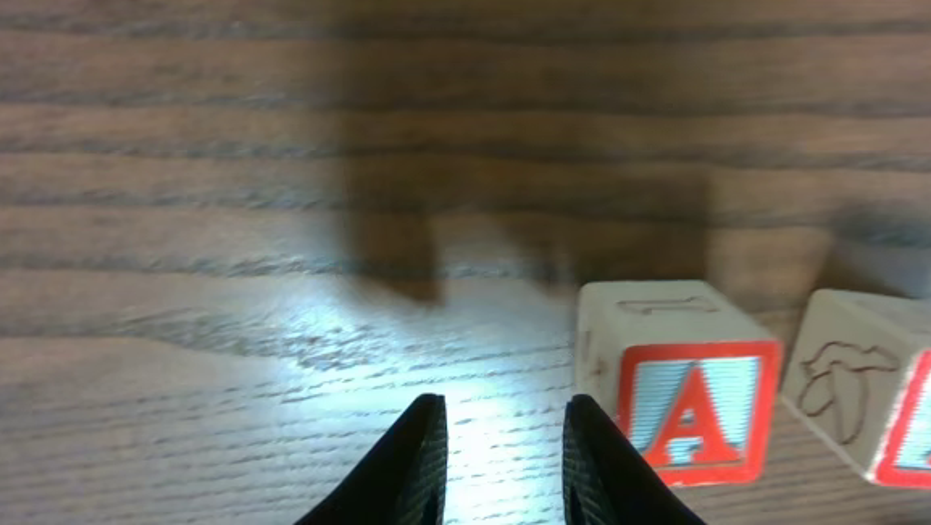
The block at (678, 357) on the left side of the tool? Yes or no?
no
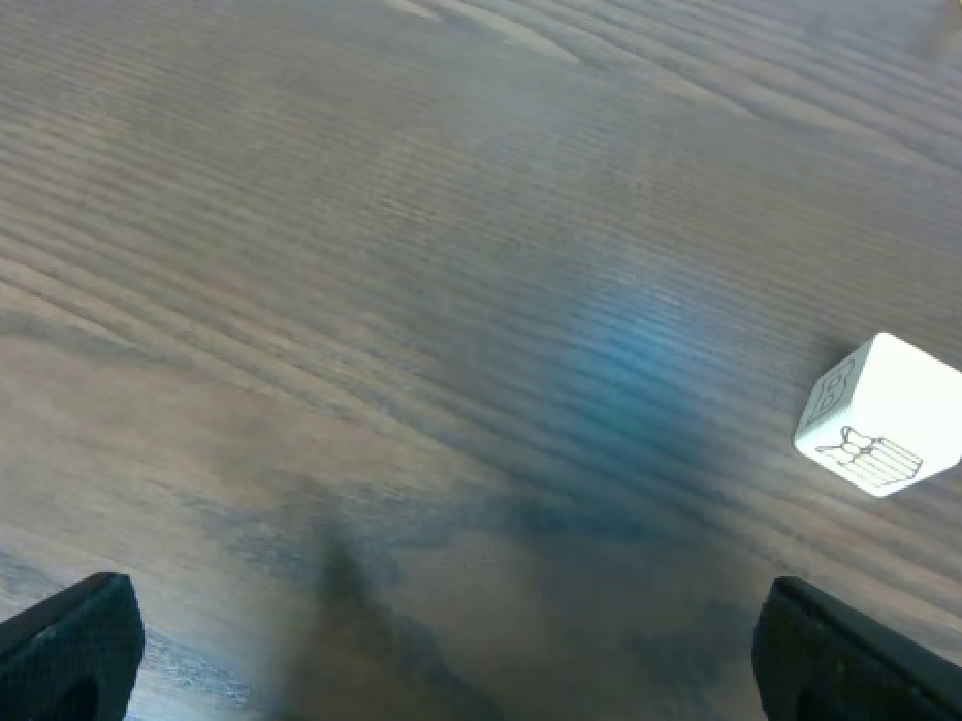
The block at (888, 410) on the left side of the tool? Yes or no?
no
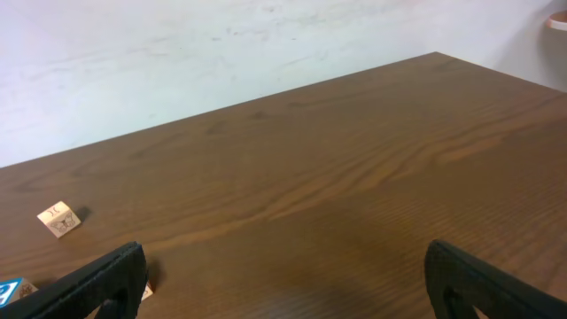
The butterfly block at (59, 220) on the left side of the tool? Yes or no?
yes
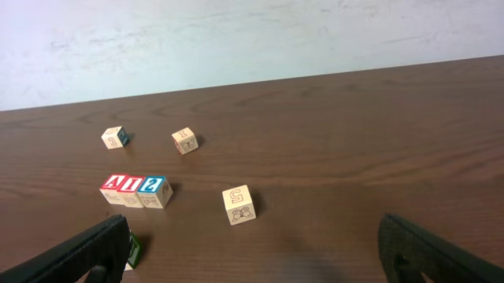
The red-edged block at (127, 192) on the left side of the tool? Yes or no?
yes
